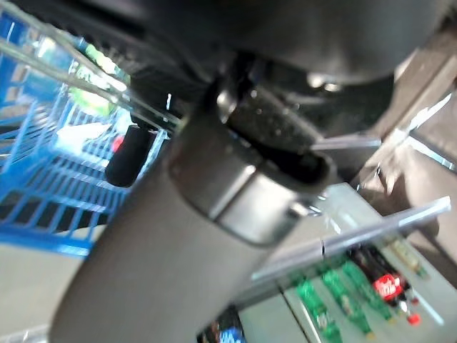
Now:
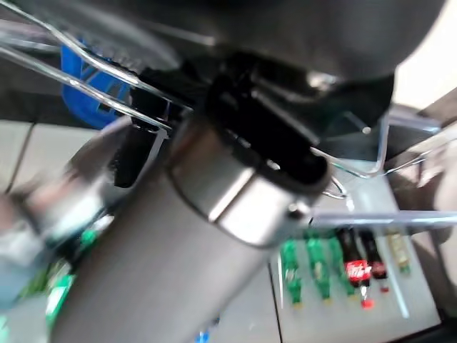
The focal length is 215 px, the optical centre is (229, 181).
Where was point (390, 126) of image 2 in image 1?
[344, 147]
